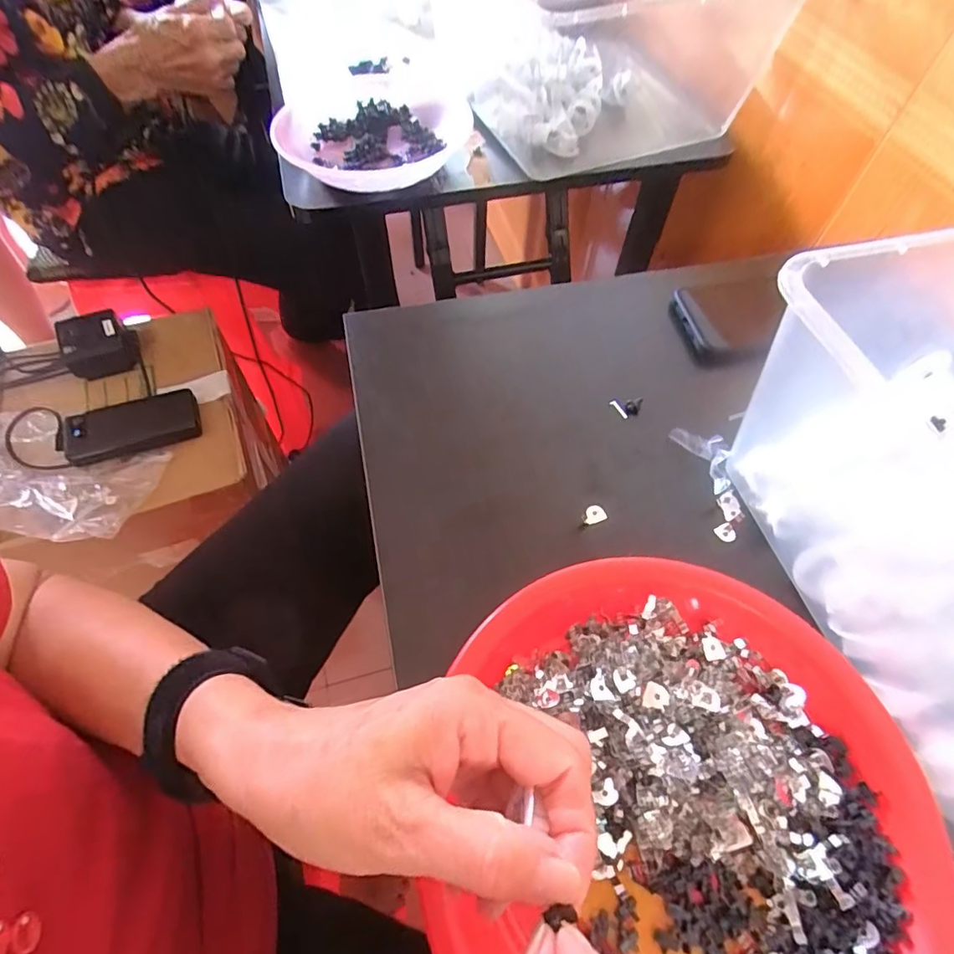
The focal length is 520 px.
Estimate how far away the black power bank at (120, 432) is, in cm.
66.4
